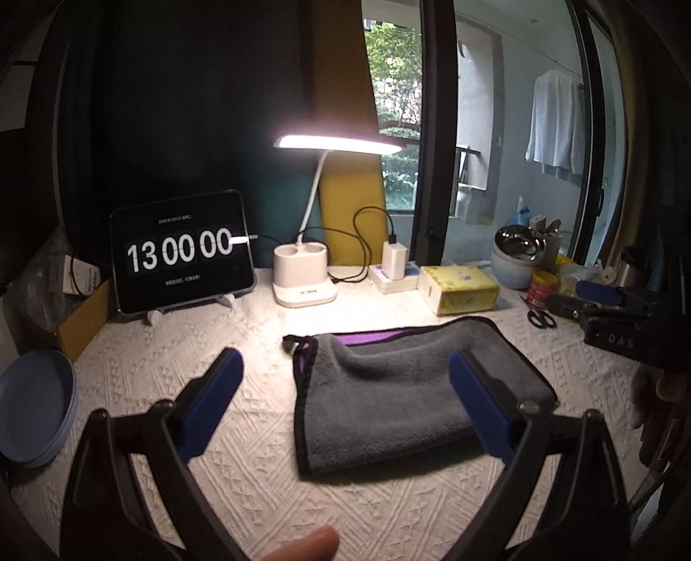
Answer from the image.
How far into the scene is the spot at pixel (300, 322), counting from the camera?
Maybe 38.1 centimetres.
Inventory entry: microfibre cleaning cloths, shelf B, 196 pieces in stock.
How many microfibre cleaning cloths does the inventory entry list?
196 pieces
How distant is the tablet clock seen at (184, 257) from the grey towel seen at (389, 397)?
Around 36.6 centimetres, point to point.
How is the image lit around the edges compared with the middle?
Darker edges, brighter middle
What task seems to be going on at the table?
Folding a cloth
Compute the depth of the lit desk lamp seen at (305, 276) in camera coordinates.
Roughly 44.5 centimetres.
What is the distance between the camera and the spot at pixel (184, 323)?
I'd say 34.7 centimetres.
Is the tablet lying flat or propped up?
The tablet is propped upright on a stand.
